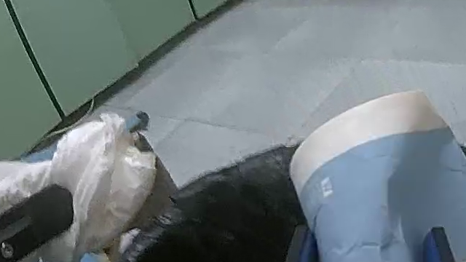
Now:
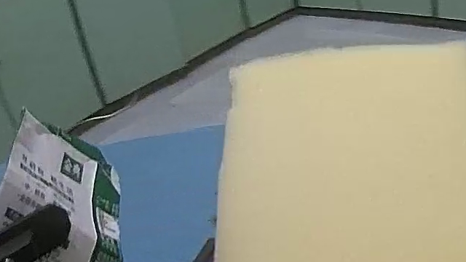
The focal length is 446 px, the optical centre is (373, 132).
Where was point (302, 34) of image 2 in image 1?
[253, 17]
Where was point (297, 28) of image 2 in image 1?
[248, 11]
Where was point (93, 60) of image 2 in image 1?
[45, 76]
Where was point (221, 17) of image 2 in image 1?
[168, 13]
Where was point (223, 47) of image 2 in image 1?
[175, 42]
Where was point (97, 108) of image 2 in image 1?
[58, 122]
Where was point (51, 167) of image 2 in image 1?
moved
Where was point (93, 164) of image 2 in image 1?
moved
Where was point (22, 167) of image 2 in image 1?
moved
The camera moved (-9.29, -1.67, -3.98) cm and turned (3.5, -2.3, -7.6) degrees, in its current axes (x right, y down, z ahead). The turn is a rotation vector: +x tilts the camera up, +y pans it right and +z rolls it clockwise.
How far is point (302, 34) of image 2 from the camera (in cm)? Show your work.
Match in image 1: (253, 17)
Lens distortion: too large to triangulate
Estimated depth ≈ 231.5 cm
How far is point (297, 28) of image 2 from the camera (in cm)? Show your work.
Match in image 1: (248, 11)
Lens distortion: too large to triangulate
Estimated depth ≈ 242.5 cm
